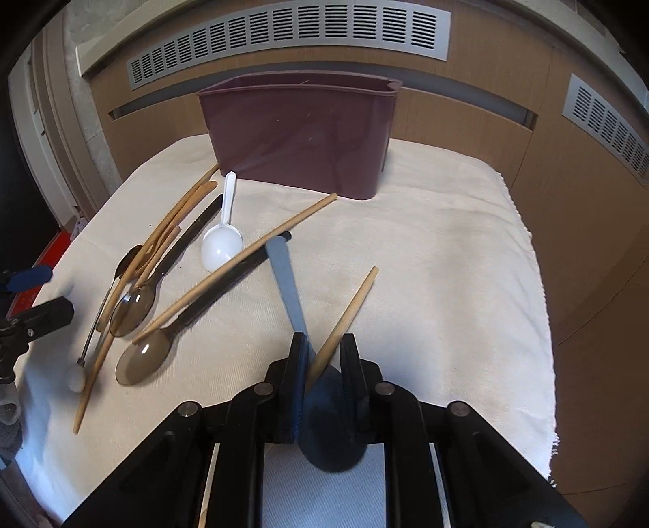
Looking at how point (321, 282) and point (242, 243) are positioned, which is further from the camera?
point (242, 243)

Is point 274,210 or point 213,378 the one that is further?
point 274,210

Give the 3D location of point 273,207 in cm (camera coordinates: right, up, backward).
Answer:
(-4.4, 6.0, -21.4)

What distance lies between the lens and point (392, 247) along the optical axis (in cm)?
18.1

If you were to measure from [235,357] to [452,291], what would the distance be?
143 mm

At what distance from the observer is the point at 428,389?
0.12m

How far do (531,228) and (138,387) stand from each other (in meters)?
0.56

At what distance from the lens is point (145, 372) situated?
0.12 meters

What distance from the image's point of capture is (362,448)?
3.98 inches

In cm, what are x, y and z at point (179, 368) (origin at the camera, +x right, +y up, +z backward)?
(-8.6, -5.6, -12.6)

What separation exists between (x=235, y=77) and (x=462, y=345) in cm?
33.2

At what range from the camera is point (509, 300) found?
13.9 centimetres

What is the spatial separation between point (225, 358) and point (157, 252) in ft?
0.40

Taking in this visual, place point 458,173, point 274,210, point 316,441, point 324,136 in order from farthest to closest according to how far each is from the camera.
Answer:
point 458,173 > point 274,210 > point 324,136 > point 316,441

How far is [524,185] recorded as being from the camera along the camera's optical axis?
0.930ft

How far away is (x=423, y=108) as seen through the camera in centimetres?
26.4

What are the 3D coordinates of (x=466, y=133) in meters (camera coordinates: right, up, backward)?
(0.202, 0.200, -0.267)

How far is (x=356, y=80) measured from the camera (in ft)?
0.61

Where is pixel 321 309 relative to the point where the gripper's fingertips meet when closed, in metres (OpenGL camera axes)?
(-0.002, 0.016, -0.022)

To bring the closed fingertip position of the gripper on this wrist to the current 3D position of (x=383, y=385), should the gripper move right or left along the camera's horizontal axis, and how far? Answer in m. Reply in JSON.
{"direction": "right", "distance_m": 0.019}

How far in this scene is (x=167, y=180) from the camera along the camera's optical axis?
10.43 inches

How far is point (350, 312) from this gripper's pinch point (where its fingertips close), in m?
0.03

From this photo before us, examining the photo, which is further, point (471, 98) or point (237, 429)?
point (471, 98)

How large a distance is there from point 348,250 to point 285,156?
0.11m

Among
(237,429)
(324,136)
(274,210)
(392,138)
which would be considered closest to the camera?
(237,429)

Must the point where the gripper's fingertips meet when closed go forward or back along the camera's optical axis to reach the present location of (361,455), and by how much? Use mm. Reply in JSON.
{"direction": "back", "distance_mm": 31}

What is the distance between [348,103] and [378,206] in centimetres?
9.5
